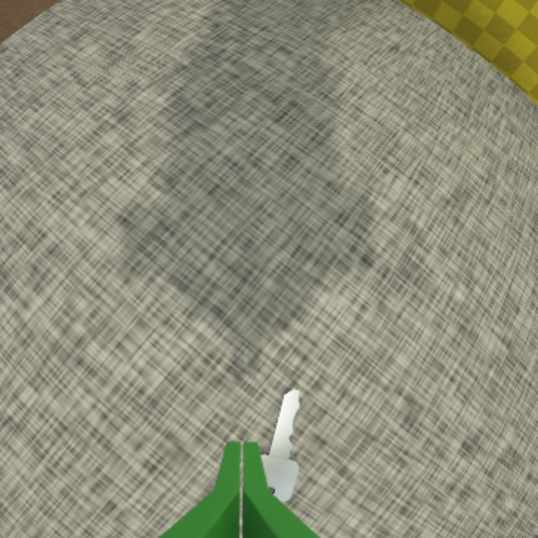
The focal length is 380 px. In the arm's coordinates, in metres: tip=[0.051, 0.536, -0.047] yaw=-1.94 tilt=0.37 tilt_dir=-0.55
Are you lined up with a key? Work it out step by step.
Key: at (280, 451)
Going straight down, the gripper lands at: (234, 447)
Error right in the picture: about 0.018 m
Error up in the picture: about 0.000 m
Picture right, in the arm's axes = (cos(yaw), sin(yaw)) = (cos(-1.94), sin(-1.94)) = (-0.361, -0.933)
Picture up, in the arm's axes = (-sin(yaw), cos(yaw)) = (0.933, -0.361)
Move = error right * picture right + error up * picture up = 0.018 * (-0.361, -0.933) + 0.000 * (0.933, -0.361) = (-0.006, -0.017) m
New position = tip + move = (0.051, 0.536) + (-0.006, -0.017) = (0.045, 0.519) m
Length of the move = sqrt((-0.006)^2 + (-0.017)^2) = 0.018 m
Lined up (within 0.02 m)? 0.018 < 0.02, so yes
